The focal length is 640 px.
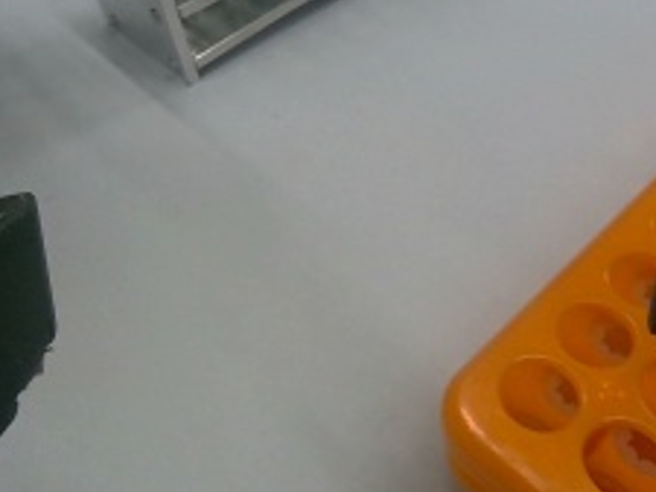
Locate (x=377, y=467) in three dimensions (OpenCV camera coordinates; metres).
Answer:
(0.015, 0.067, 0.194)

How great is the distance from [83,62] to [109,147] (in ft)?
0.276

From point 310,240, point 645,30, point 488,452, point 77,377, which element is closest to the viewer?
point 488,452

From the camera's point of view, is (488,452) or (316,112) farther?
(316,112)

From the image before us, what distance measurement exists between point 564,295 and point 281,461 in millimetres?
98

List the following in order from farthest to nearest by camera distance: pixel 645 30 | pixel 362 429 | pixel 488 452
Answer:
1. pixel 645 30
2. pixel 362 429
3. pixel 488 452

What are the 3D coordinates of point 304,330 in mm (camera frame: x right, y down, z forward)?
(-9, 30, 227)

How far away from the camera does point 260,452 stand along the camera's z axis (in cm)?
20.1

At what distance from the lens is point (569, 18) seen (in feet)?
1.079

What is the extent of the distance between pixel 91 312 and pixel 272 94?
0.141 meters

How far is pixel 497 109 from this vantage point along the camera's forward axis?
0.954ft

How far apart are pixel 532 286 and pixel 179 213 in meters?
0.146

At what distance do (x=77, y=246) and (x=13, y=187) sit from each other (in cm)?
5.9

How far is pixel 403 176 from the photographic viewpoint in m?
0.271

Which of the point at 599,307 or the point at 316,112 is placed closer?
the point at 599,307

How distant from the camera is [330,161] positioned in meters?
0.281

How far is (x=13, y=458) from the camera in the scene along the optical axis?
0.208 meters

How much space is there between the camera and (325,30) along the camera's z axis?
0.347m

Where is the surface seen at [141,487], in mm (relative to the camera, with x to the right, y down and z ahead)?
(-58, 75, 198)

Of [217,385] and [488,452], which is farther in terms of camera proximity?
[217,385]

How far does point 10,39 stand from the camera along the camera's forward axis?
0.385 m

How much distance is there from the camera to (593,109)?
0.929ft

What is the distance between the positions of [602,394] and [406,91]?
193mm
